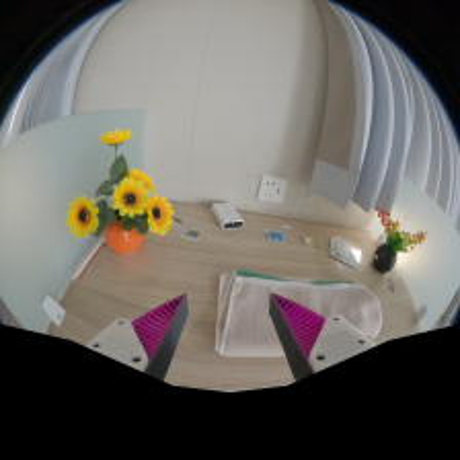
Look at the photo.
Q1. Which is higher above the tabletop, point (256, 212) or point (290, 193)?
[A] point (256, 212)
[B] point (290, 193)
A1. B

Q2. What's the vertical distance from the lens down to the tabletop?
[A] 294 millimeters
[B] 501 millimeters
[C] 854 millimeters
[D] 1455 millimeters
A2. A

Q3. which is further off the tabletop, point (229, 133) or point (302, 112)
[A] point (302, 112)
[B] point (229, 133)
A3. A

